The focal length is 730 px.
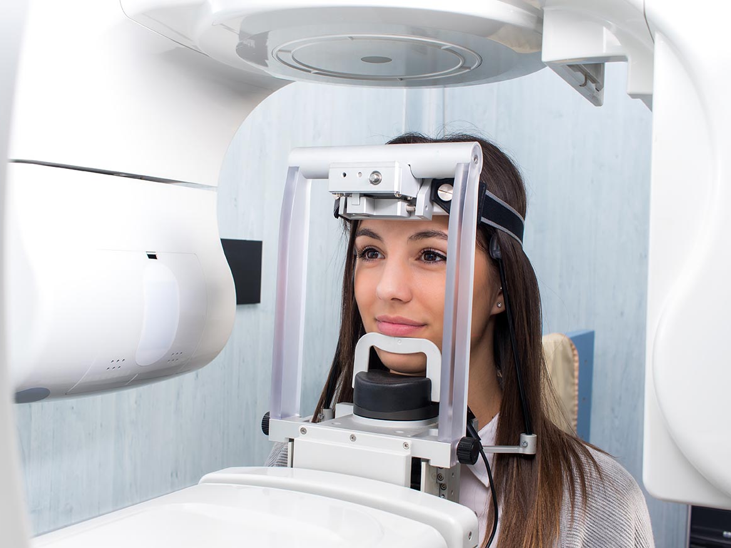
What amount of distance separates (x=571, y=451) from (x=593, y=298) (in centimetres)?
184

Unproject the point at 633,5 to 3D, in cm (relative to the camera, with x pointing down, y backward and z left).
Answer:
(-23, -62, -23)

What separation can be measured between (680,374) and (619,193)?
2485 millimetres

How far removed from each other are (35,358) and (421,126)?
2.55m

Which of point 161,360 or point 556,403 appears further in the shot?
point 556,403

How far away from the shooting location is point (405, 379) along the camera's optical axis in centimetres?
94

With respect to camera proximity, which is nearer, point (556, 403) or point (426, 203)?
point (426, 203)

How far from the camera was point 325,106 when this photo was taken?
8.19 ft

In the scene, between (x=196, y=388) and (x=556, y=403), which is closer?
(x=556, y=403)

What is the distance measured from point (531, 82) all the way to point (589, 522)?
230 centimetres

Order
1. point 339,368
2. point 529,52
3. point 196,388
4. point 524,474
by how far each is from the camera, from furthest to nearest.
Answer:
1. point 196,388
2. point 339,368
3. point 524,474
4. point 529,52

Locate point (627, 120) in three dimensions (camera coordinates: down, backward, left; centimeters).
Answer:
(-61, -289, -104)

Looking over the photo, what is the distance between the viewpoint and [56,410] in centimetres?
157

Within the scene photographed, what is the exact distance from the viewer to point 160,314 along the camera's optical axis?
0.85m

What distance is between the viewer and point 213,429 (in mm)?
2076

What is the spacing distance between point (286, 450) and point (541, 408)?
0.54 meters

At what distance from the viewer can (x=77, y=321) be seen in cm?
75

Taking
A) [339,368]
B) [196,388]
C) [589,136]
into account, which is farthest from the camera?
[589,136]

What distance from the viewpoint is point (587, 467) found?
3.95 feet

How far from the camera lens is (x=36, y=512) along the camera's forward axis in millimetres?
1559

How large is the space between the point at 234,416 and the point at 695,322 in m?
1.75

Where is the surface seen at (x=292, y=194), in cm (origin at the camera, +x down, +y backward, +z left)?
(-11, -99, 10)

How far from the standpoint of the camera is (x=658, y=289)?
0.61 metres
